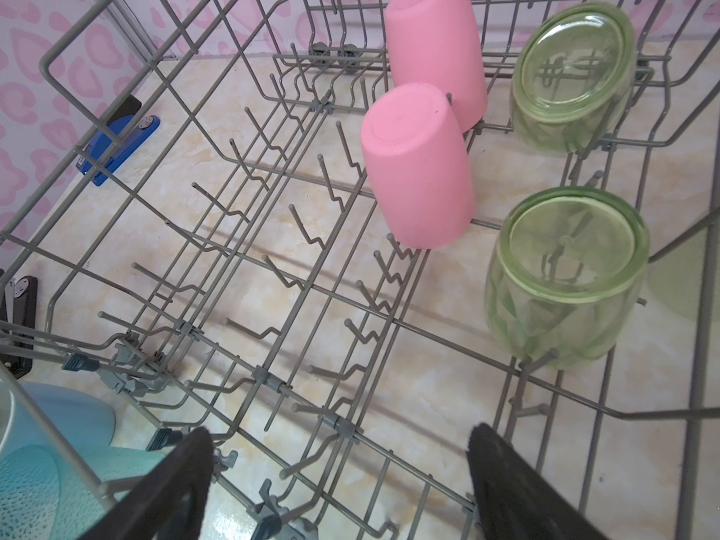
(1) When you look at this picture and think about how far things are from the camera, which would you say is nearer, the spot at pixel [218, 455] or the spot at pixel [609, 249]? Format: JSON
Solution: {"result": "spot at pixel [609, 249]"}
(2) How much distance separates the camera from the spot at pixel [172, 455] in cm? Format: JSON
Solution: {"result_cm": 7.6}
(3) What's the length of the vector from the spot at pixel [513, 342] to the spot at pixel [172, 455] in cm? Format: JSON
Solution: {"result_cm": 20.1}
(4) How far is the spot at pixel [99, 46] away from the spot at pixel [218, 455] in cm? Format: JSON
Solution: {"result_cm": 78.3}
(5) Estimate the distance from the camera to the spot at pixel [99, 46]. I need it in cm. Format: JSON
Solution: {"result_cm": 57.4}
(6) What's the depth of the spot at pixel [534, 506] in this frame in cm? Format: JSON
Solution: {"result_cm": 6.5}
